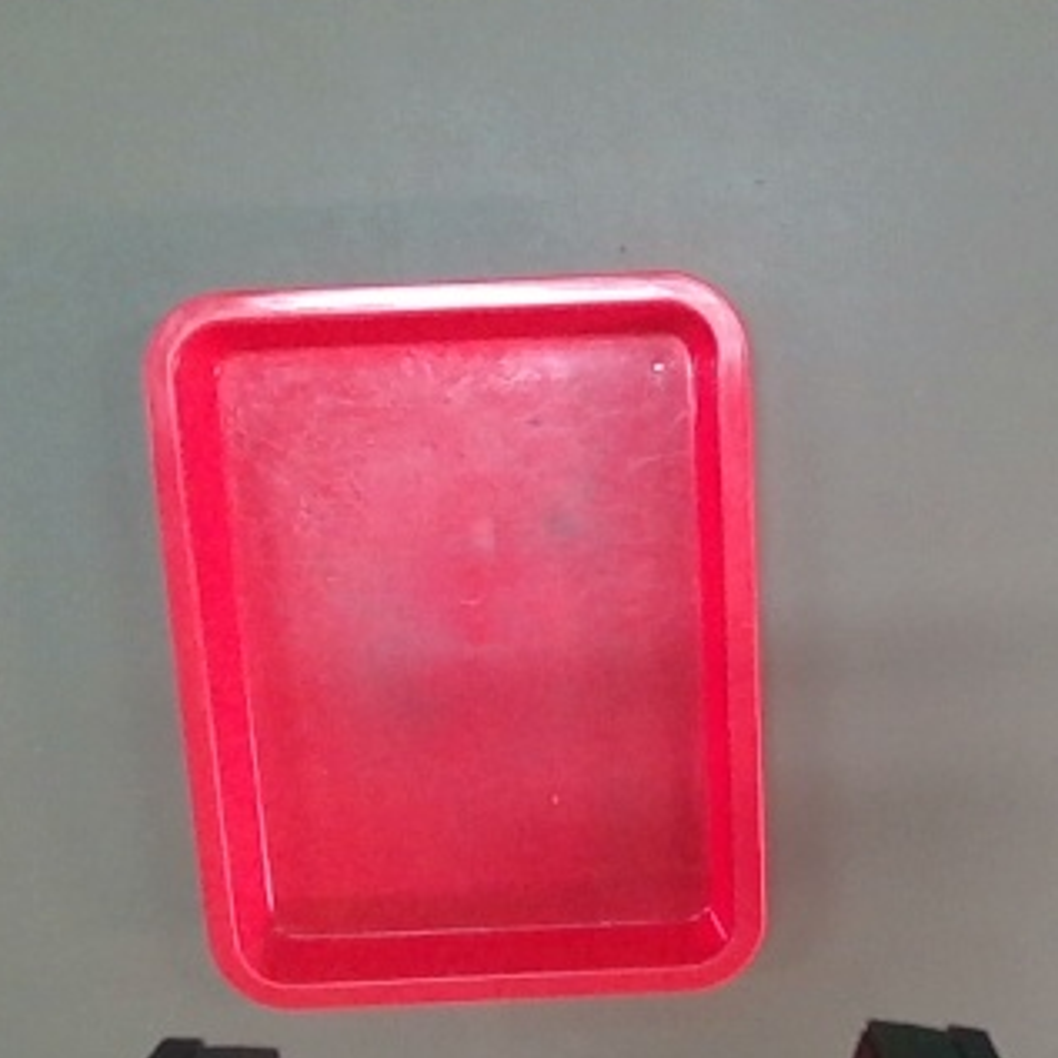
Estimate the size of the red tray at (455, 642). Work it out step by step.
Real size: about 33.2 cm
Edges: (445, 286), (478, 1000)
Size in the image = sqrt((478 - 445)^2 + (1000 - 286)^2) = 715 px
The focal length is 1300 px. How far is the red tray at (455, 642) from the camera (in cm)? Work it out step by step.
Depth = focal length * real size / size in the image = 1300 * 33.2 / 715 = 60.4 cm
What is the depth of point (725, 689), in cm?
60.4
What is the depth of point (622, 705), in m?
0.623
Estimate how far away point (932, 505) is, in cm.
60.7
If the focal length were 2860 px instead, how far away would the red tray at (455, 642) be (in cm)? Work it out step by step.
Depth = focal length * real size / size in the image = 2860 * 33.2 / 715 = 132.8 cm
